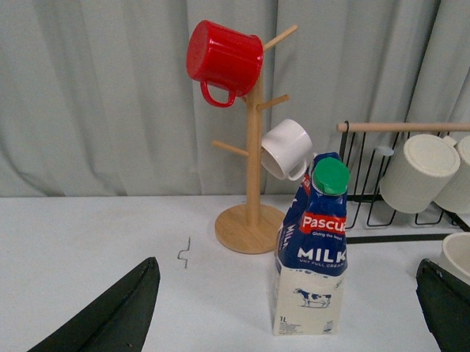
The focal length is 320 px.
- fingertips to the cup near (224, 57): 4.0 cm to the left, 2.8 cm up, 29.5 cm forward
- the small white mug near (421, 169) left/right of gripper: right
- axial distance tip to the small white mug near (421, 169): 29.1 cm
